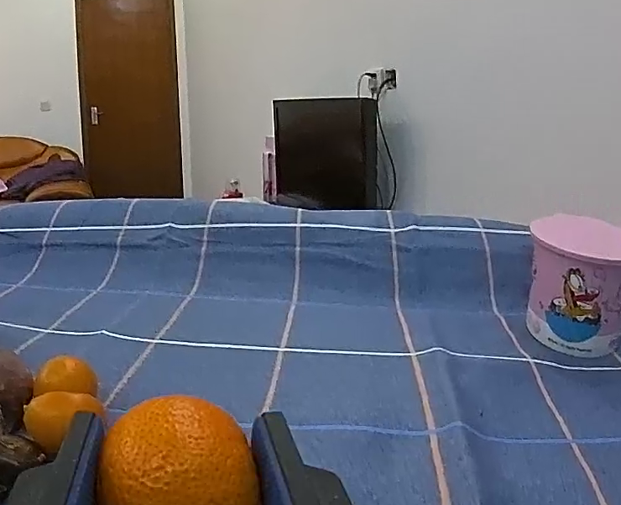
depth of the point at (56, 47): 381.9 cm
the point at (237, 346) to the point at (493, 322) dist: 21.4 cm
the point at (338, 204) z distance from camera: 191.4 cm
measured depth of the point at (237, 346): 34.7 cm
